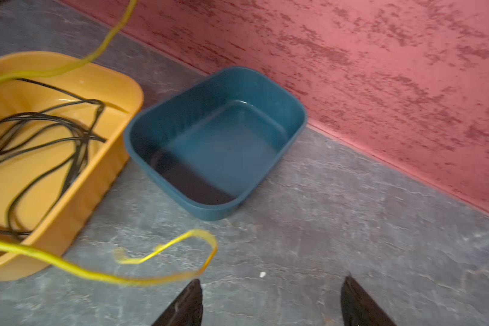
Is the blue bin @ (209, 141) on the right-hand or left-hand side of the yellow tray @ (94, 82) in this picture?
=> Right.
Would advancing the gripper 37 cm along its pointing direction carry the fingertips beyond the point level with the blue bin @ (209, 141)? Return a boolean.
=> True
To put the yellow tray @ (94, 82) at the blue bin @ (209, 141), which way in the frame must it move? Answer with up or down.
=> Down.
